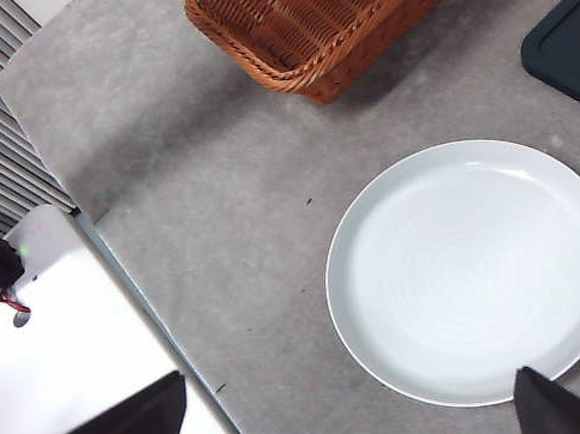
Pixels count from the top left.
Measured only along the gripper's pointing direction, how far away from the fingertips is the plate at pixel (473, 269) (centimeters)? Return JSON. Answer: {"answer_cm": 23.0}
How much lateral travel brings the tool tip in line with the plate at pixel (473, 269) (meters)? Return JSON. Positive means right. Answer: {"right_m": 0.082}
